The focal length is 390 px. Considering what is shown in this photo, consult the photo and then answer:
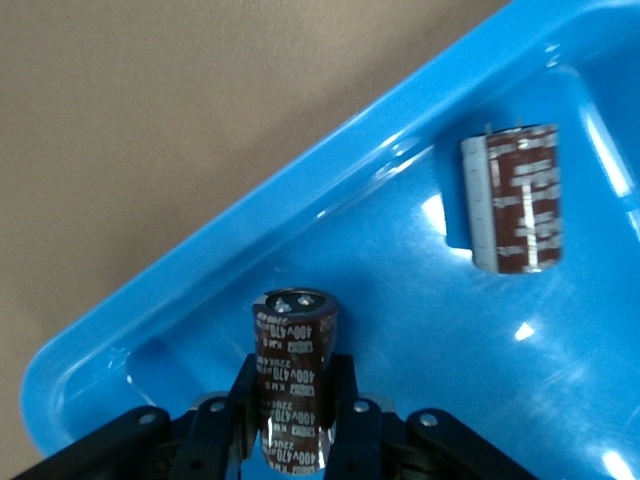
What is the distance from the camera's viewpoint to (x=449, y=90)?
109 mm

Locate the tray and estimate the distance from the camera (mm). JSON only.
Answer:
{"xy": [400, 301], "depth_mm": 157}

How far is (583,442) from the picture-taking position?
0.175m

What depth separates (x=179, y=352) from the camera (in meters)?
0.162

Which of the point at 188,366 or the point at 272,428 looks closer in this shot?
the point at 272,428

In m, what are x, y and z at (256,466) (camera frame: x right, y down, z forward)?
(-0.031, 0.102, 0.177)

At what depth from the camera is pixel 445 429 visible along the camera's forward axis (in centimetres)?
10.5

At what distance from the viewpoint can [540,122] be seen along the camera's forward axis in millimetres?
140

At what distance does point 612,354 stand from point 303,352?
0.135m

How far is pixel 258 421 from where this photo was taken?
0.139 meters

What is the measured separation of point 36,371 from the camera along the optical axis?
0.435 feet

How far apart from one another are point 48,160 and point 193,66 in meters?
0.066

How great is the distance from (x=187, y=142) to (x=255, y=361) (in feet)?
0.289

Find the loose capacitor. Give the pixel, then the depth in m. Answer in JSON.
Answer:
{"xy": [515, 198], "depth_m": 0.119}

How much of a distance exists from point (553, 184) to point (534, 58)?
3.9cm

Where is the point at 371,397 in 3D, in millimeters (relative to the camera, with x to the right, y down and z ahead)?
(18, 56, 141)

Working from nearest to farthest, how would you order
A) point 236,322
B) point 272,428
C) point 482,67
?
point 482,67
point 272,428
point 236,322

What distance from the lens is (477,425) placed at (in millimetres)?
173
